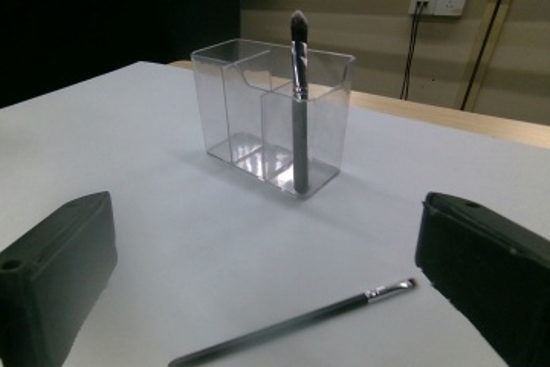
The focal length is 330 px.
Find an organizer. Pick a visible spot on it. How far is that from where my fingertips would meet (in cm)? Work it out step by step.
Where the fingertips would meet: at (262, 202), depth ≈ 11.2 cm
Organizer: at (242, 66), depth ≈ 27.9 cm
Ahead = object depth - fingertip depth = 27.9 - 11.2 = 16.7 cm
Right of the fingertips ≈ -0.4 cm
Down from the fingertips ≈ -10.4 cm
Straight-line distance = √(ahead² + right² + down²) = √(16.7² + (-0.4)² + (-10.4)²) = 19.7 cm
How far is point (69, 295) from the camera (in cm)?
6.5
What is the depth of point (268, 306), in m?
0.194
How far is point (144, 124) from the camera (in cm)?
41.1
